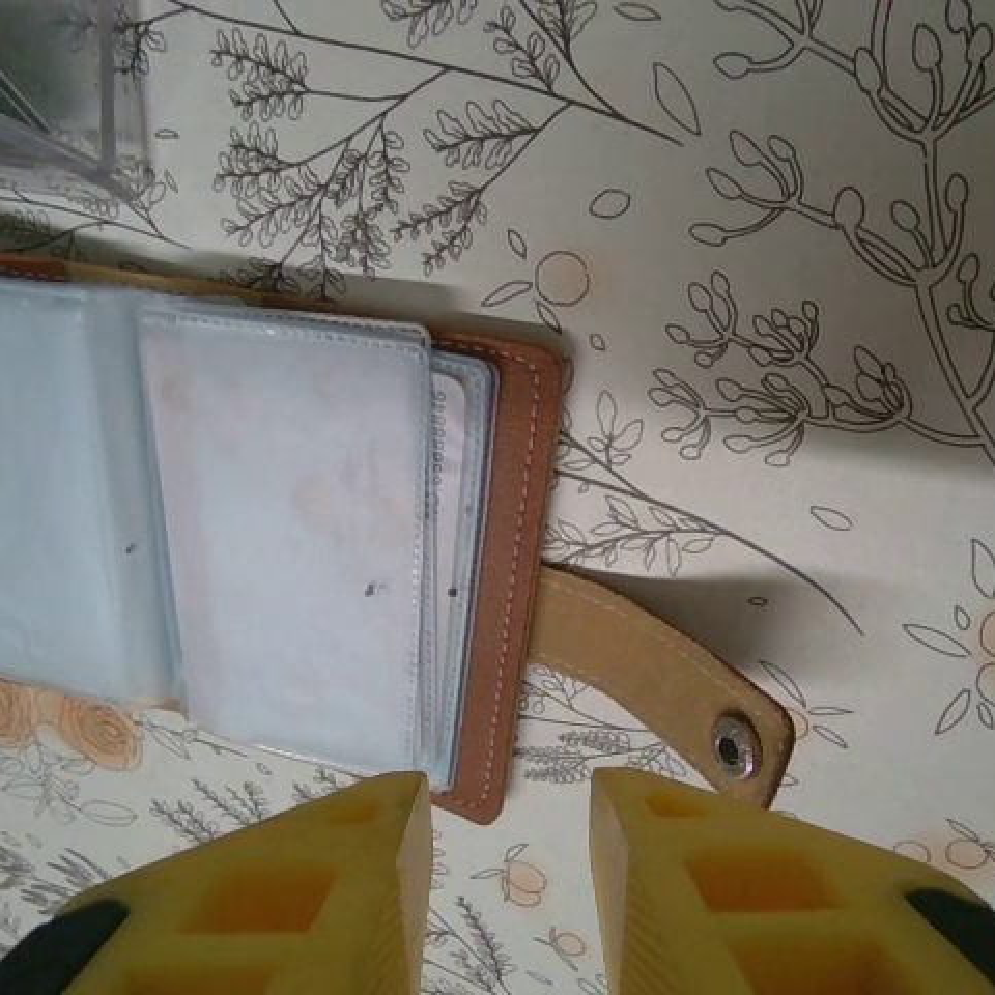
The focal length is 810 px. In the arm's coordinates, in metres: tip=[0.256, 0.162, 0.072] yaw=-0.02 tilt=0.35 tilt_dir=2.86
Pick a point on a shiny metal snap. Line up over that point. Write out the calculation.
Shiny metal snap: at (732, 747)
Going straight down, the gripper lands at: (617, 585)
Error right in the image ≈ 0.023 m
Error up in the image ≈ -0.019 m
Image right, in the arm's axes = (cos(yaw), sin(yaw)) = (cos(-0.02), sin(-0.02)) = (1.000, -0.020)
Image up, in the arm's axes = (-sin(yaw), cos(yaw)) = (0.020, 1.000)
Move = error right · image right + error up · image up = 0.023 · (1.000, -0.020) + (-0.019) · (0.020, 1.000) = (0.023, -0.019) m
New position = tip + move = (0.256, 0.162) + (0.023, -0.019) = (0.279, 0.143) m
Length of the move = √(0.023² + (-0.019)²) = 0.030 m
Lined up to begin with (within 0.02 m)? 0.030 ≥ 0.02, so no
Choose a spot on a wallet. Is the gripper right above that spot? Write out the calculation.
Wallet: at (527, 519)
Going straight down, the gripper lands at: (617, 585)
Error right in the image ≈ -0.016 m
Error up in the image ≈ 0.012 m
Image right, in the arm's axes = (cos(yaw), sin(yaw)) = (cos(-0.02), sin(-0.02)) = (1.000, -0.020)
Image up, in the arm's axes = (-sin(yaw), cos(yaw)) = (0.020, 1.000)
Move = error right · image right + error up · image up = -0.016 · (1.000, -0.020) + 0.012 · (0.020, 1.000) = (-0.016, 0.012) m
New position = tip + move = (0.256, 0.162) + (-0.016, 0.012) = (0.240, 0.174) m
Length of the move = √((-0.016)² + 0.012²) = 0.02000 m
Lined up (within 0.02 m)? 0.02000 ≥ 0.02, so no
